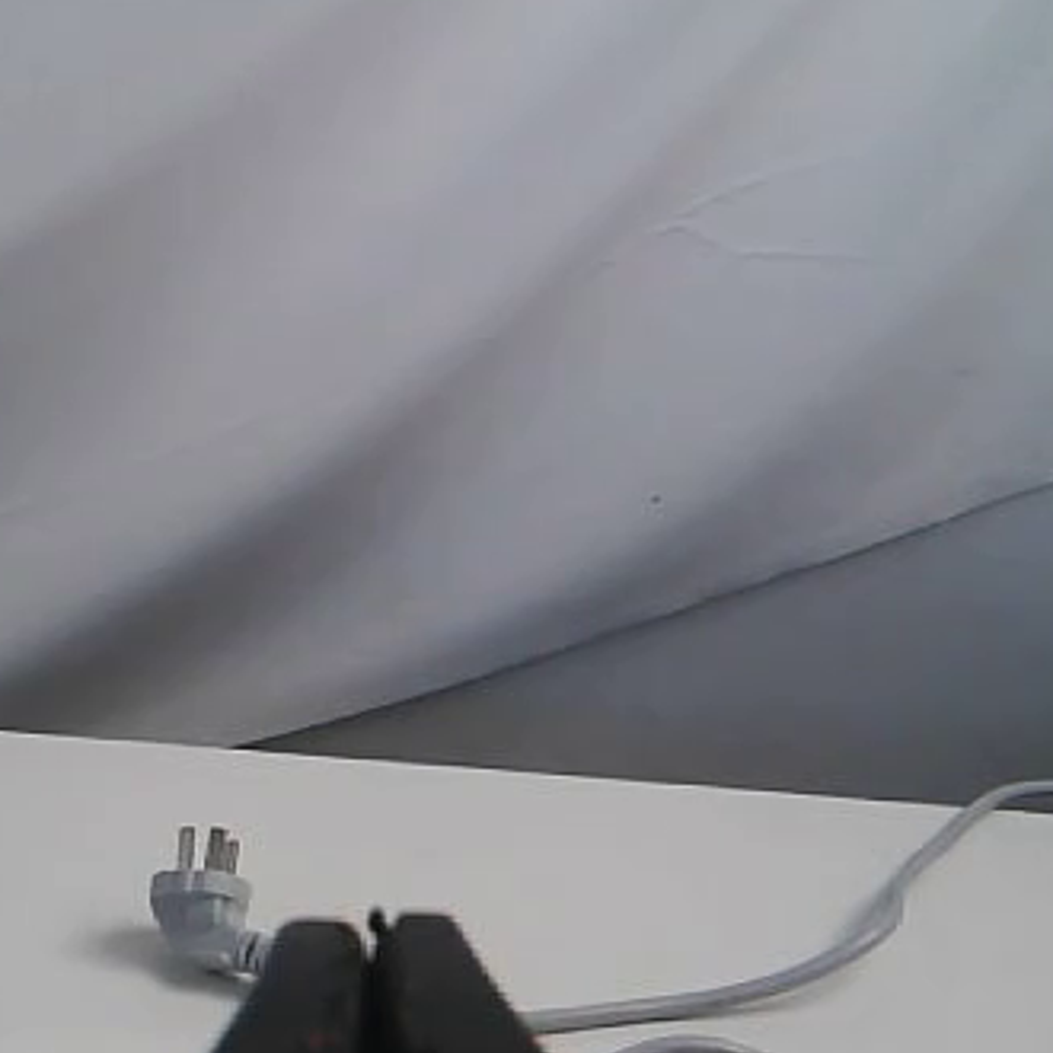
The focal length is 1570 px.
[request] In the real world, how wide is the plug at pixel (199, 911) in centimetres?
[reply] 3.4 cm
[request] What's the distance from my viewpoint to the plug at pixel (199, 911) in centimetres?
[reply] 53.0 cm
